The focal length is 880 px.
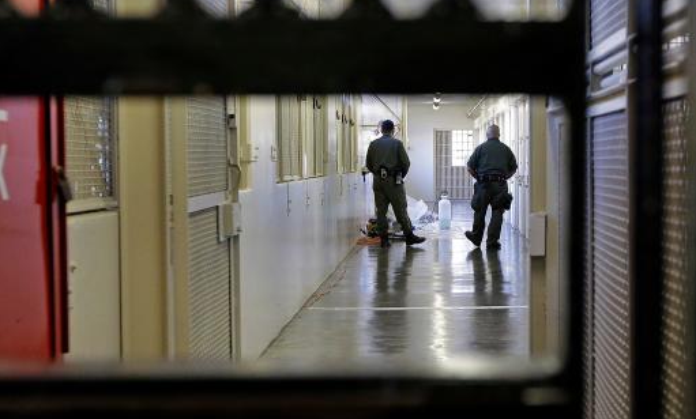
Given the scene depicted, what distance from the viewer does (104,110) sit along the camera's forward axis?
9.90 feet

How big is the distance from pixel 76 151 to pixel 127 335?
87 centimetres

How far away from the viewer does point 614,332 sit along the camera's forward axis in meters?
1.83

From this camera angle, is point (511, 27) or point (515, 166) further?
point (515, 166)

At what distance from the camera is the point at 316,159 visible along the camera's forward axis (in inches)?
314

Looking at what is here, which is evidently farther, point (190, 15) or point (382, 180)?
point (382, 180)

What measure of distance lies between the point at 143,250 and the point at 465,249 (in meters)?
8.27

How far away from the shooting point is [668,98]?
4.44 ft

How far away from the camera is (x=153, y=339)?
11.1ft

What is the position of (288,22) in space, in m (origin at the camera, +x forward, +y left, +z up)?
(0.63, 0.04, 0.13)

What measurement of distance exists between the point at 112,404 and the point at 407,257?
9.73 metres

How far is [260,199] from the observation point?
5241 mm

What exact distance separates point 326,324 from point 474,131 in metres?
17.9

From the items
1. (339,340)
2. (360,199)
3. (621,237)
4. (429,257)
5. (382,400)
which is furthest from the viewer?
(360,199)

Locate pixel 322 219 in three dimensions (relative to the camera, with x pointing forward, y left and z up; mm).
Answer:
(8104, 226, -93)

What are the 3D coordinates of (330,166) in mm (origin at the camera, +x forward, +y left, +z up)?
(8875, 167, 430)

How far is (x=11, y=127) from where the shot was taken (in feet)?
5.02

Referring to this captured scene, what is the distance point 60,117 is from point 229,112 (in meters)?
2.77

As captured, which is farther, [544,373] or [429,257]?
[429,257]

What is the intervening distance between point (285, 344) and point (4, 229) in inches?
167

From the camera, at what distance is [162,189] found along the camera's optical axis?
3323mm

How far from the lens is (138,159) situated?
10.8 ft

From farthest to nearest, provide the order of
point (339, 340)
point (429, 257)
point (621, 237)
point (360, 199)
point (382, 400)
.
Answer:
point (360, 199) → point (429, 257) → point (339, 340) → point (621, 237) → point (382, 400)
